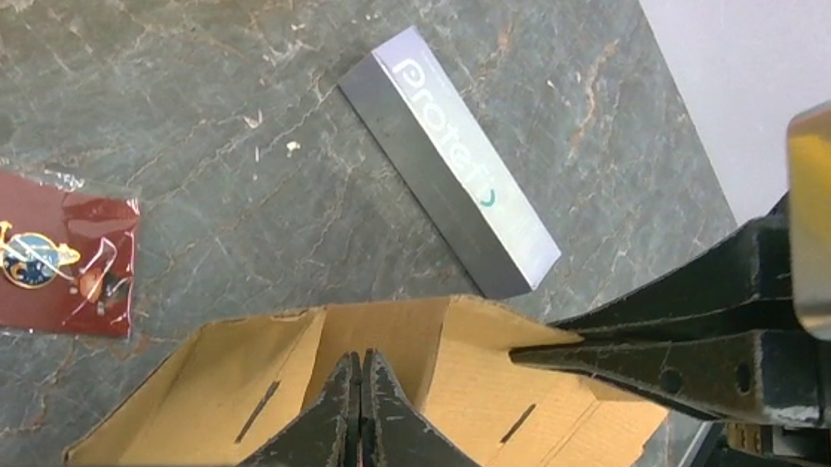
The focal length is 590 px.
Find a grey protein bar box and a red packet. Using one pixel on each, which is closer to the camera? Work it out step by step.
Grey protein bar box: pixel (457, 173), depth: about 33.4 cm
Red packet: pixel (33, 247), depth: about 22.6 cm
Depths: 22.6 < 33.4
Closer: red packet
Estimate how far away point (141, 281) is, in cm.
25.6
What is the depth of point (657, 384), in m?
0.178
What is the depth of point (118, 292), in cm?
24.8
